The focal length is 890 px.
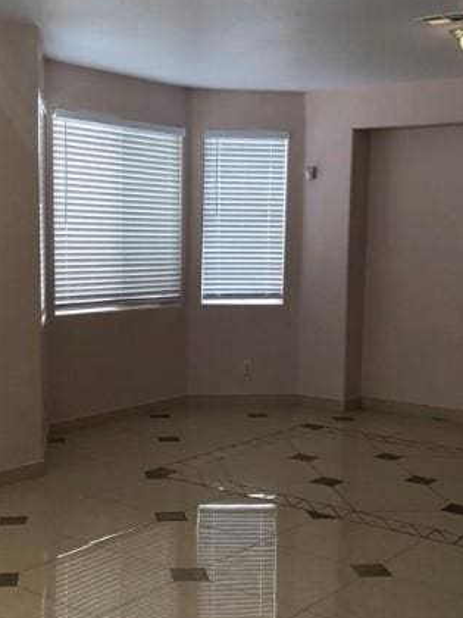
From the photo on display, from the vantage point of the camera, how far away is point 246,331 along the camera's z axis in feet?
25.9

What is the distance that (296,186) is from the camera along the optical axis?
7.87m

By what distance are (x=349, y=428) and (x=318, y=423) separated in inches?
11.0

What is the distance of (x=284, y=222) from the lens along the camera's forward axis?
25.9ft

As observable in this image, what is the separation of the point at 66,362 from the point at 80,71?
2180mm

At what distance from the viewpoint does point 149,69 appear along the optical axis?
6658mm

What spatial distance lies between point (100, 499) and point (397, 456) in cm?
224

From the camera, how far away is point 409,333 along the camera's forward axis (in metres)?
7.68

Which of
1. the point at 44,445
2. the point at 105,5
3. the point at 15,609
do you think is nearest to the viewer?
the point at 15,609

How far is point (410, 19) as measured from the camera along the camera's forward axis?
5.00m

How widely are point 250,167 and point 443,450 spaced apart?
2968 mm

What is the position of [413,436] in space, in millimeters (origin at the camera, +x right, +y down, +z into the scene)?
(1400, 982, 6863)

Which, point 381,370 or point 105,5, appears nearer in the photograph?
point 105,5

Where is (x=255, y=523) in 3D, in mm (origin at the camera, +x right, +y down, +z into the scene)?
(127, 1155, 4742)

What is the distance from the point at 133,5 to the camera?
4.68 meters

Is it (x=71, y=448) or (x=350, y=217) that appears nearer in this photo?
(x=71, y=448)

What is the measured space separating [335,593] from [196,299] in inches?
168

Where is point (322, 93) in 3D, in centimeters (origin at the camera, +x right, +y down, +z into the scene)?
(77, -182, 769)

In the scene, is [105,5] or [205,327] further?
[205,327]

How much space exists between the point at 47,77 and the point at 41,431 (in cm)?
259

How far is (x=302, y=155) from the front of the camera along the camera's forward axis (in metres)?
7.84

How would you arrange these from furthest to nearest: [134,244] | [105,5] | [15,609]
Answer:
[134,244] > [105,5] > [15,609]

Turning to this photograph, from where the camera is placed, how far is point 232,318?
7.87 meters
